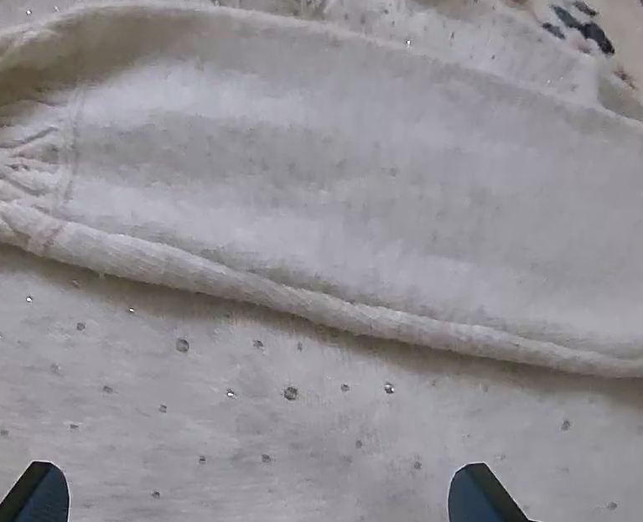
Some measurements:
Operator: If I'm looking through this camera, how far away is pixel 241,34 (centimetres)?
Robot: Pixel 241,34 appears at a camera distance of 19.3 cm.
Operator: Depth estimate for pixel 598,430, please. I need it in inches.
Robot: Pixel 598,430 has a depth from the camera of 7.7 in.
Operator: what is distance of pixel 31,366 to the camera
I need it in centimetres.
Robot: Pixel 31,366 is at a depth of 13.8 cm.
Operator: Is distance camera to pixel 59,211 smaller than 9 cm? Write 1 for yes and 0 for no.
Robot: 0
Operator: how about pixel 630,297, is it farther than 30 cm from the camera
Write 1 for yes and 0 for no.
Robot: 0
